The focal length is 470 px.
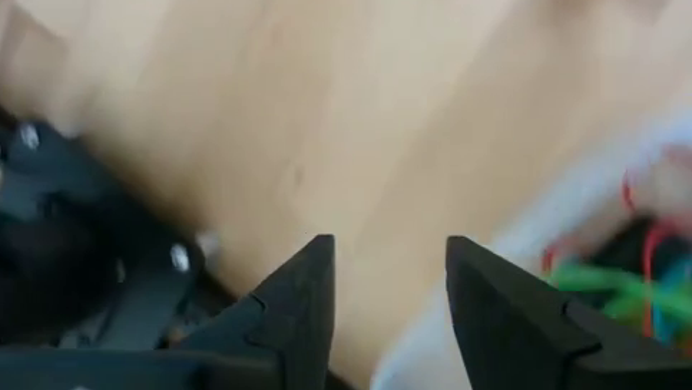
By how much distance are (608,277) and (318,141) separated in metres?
0.128

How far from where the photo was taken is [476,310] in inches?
3.42

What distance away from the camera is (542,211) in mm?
192

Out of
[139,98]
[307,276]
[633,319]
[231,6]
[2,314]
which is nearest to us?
[307,276]

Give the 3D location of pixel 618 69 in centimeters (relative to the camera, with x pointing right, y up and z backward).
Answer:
(10.2, 4.7, -17.4)

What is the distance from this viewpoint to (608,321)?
67mm

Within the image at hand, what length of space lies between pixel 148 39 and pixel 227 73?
49mm

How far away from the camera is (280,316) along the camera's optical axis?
6.7cm

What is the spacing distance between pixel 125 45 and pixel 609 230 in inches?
9.57

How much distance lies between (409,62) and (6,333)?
0.651 ft

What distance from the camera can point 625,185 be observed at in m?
0.181

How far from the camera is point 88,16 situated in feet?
0.782

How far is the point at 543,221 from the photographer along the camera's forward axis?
193 millimetres

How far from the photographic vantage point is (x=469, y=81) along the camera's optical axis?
0.624ft

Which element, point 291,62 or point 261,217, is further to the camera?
point 261,217

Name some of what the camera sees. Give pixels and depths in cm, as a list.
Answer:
- bin (545,222): 19.3 cm

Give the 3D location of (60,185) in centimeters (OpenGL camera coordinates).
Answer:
(-14.8, 0.5, -23.6)

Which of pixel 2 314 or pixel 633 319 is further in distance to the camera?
pixel 2 314
